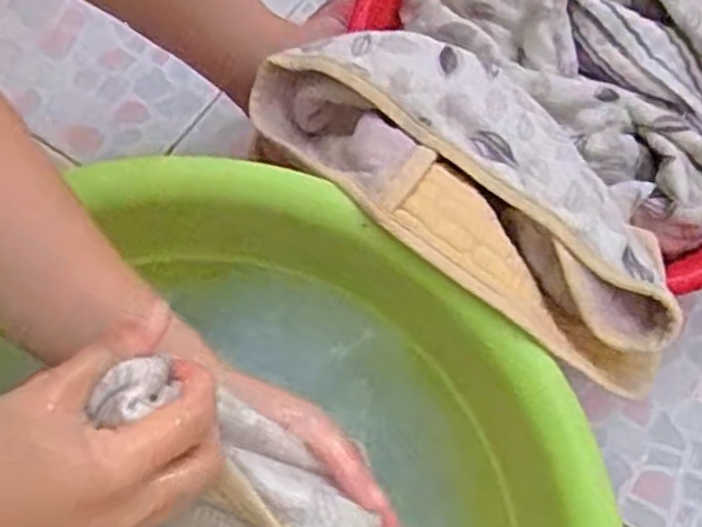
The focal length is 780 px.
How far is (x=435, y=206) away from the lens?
491 mm

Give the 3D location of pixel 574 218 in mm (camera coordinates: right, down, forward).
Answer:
(140, -28, 488)

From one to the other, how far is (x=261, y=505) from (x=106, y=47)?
0.525 metres

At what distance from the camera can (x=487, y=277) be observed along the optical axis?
18.94 inches

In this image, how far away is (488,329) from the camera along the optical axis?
473 millimetres

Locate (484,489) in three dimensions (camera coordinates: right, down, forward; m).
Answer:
(0.089, 0.149, 0.518)

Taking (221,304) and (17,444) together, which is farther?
(221,304)

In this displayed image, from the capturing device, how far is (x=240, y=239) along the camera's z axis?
519 millimetres

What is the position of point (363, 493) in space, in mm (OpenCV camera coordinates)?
(6, 118, 402)

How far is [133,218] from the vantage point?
0.520 metres

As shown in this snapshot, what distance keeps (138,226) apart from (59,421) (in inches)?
8.65

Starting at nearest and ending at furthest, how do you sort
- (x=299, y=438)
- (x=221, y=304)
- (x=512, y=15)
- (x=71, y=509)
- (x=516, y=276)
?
(x=71, y=509) → (x=299, y=438) → (x=516, y=276) → (x=221, y=304) → (x=512, y=15)

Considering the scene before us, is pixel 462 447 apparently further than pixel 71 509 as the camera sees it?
Yes

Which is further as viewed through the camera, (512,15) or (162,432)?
(512,15)

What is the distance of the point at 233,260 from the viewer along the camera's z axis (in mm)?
530

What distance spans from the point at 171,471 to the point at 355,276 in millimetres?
205

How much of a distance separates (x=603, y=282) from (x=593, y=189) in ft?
0.213

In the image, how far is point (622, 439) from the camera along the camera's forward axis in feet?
2.106

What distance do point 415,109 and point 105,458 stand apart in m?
0.308

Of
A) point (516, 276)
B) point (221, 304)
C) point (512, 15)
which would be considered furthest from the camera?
point (512, 15)

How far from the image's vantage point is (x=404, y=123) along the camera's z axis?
20.61 inches

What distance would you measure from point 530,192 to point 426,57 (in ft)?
0.394

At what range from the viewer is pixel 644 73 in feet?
2.034
